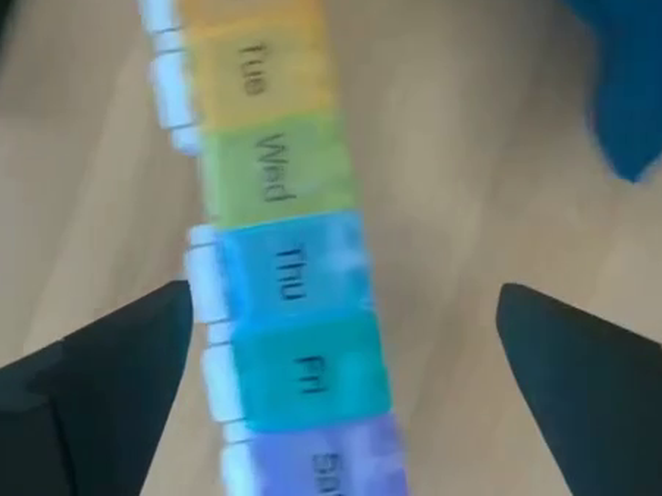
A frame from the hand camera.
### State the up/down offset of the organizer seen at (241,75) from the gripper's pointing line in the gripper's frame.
Around 0.049 m up, I think.

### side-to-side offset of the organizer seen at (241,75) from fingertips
For the organizer seen at (241,75): 0.030 m to the left.

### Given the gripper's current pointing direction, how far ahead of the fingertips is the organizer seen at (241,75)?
About 0.057 m, forward only.

